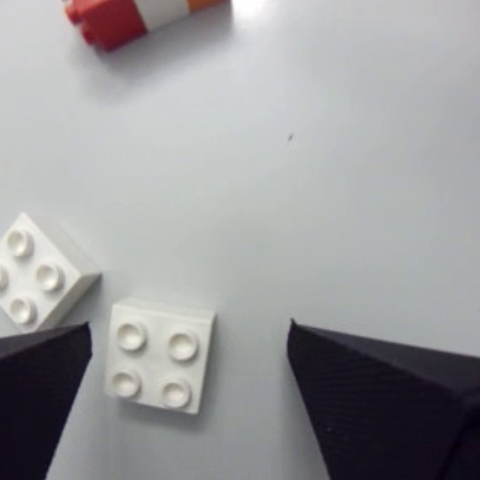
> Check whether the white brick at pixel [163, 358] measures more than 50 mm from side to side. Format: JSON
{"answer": false}
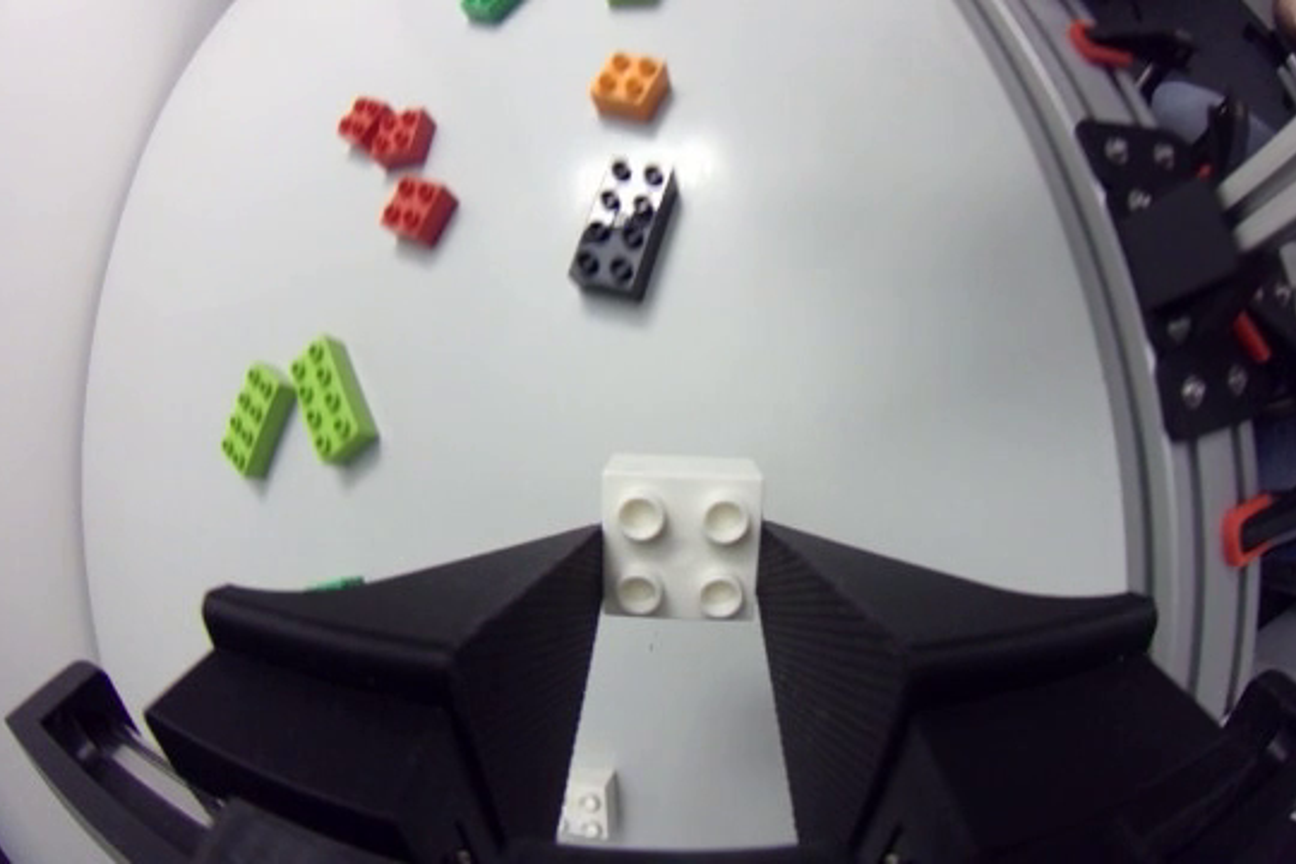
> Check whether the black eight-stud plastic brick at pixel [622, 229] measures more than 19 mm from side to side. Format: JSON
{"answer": true}
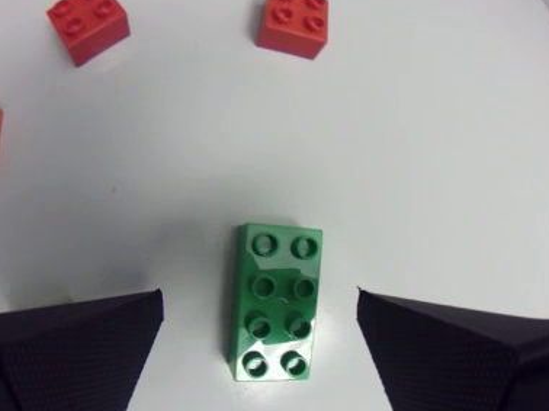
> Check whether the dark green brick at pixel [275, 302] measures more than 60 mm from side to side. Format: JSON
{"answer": false}
